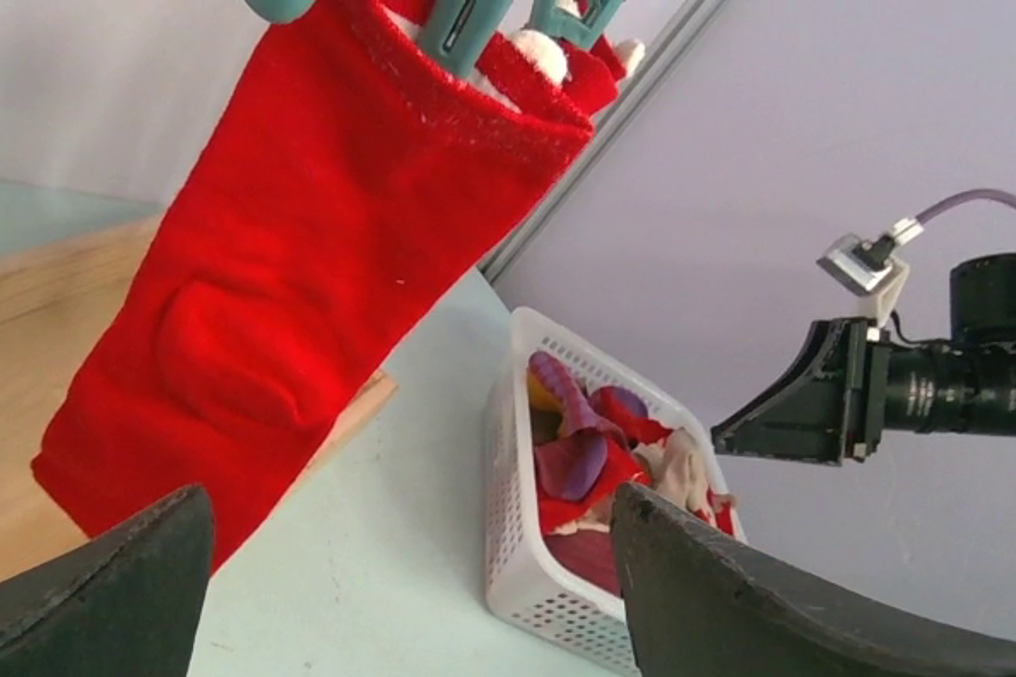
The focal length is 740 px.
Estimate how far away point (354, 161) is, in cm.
19.7
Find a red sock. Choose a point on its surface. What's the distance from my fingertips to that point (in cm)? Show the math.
Where the fingertips would meet: pixel (411, 500), depth ≈ 14.9 cm
Red sock: pixel (372, 171), depth ≈ 19.8 cm
Forward = object depth − fingertip depth = 19.8 − 14.9 = 4.9 cm
Right of the fingertips ≈ -1.1 cm
Down from the fingertips ≈ -8.3 cm
Straight-line distance = √(forward² + right² + down²) = √(4.9² + (-1.1)² + (-8.3)²) = 9.7 cm
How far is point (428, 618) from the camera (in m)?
0.544
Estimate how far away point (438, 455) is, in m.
0.682
